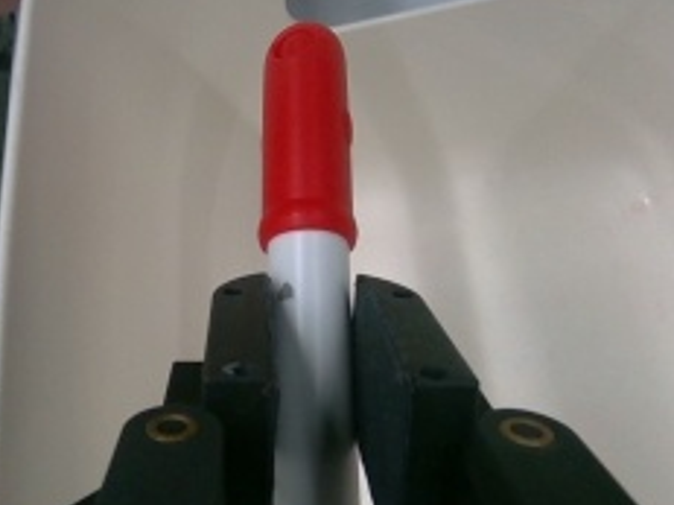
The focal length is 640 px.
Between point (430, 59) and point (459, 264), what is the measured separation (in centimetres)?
7.6

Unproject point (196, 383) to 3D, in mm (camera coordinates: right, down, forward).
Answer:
(-20, 18, 86)

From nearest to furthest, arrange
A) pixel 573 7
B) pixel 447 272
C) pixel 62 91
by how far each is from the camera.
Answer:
pixel 62 91 → pixel 573 7 → pixel 447 272

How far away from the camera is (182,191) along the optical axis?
0.179m

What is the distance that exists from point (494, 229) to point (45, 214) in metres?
0.172

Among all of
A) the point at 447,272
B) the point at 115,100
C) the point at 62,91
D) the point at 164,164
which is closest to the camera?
the point at 62,91

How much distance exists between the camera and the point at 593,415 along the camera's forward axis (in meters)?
0.214

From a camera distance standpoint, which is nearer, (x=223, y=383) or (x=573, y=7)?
(x=223, y=383)

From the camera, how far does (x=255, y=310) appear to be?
0.302ft

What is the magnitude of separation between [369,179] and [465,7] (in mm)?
77

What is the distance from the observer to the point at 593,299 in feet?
0.756

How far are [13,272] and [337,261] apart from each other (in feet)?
0.176

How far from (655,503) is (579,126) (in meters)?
0.124

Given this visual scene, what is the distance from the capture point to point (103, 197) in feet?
0.437

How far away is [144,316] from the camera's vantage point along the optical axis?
143mm

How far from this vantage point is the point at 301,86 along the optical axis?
0.133m

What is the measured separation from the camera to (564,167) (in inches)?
9.55

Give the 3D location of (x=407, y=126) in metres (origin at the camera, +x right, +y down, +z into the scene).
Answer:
(0.023, -0.043, 0.225)

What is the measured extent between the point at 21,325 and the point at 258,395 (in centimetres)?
4.6

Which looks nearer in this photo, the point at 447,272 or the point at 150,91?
the point at 150,91

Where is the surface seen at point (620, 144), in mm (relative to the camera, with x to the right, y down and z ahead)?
(97, -37, 238)

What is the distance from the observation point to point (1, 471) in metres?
0.083

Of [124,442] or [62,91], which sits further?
[62,91]
